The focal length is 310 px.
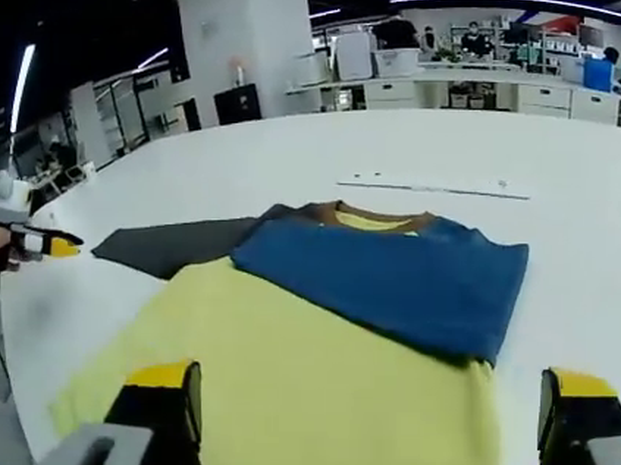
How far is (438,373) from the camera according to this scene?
0.182 meters

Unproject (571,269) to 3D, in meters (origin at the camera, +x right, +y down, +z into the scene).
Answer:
(0.248, 0.039, 0.219)

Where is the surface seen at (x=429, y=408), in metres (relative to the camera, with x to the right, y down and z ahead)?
(0.070, 0.113, 0.163)

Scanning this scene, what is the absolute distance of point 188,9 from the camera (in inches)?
96.18

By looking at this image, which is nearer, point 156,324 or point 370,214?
point 156,324

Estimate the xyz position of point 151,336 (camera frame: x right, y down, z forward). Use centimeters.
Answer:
(-16.5, 10.4, 27.4)

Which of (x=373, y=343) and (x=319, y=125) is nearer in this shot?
(x=373, y=343)

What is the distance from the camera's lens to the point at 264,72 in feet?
8.269

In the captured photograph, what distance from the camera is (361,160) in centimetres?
57.0

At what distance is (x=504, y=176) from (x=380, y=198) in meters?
0.204

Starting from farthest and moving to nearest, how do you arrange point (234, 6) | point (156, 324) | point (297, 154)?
point (234, 6), point (297, 154), point (156, 324)

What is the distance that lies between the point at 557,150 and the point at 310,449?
2.146 ft

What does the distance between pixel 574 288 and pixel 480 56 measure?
5.827m

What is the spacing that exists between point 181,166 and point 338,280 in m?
0.755

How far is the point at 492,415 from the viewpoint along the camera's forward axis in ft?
0.458

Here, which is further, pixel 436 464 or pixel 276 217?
pixel 276 217

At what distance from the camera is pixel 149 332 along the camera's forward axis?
0.921 feet

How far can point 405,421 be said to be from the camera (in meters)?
0.160

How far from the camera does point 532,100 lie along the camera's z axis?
1.595 m

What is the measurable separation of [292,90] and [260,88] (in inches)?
11.73

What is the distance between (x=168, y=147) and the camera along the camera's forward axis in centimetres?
130.7

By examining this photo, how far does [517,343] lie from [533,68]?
5967 mm

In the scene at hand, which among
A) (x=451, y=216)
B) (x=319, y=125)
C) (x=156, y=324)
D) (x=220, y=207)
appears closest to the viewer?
(x=156, y=324)
